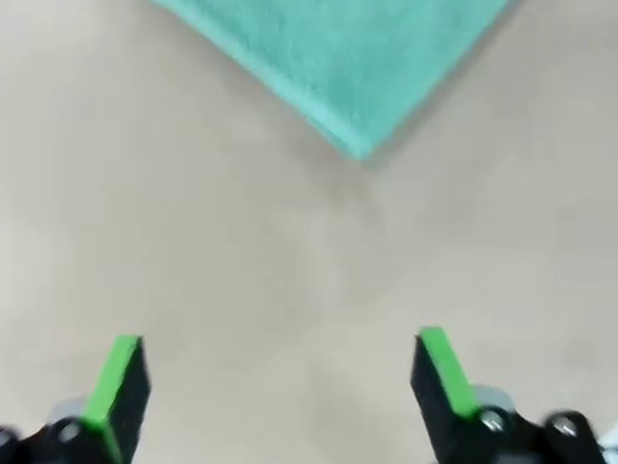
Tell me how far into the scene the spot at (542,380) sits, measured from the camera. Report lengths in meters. 0.282
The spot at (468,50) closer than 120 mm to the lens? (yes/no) no
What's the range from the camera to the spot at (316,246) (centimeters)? 25.7
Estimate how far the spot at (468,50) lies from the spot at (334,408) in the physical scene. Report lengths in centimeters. 22.1
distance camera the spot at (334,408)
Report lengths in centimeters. 27.5
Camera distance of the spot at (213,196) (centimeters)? 24.9
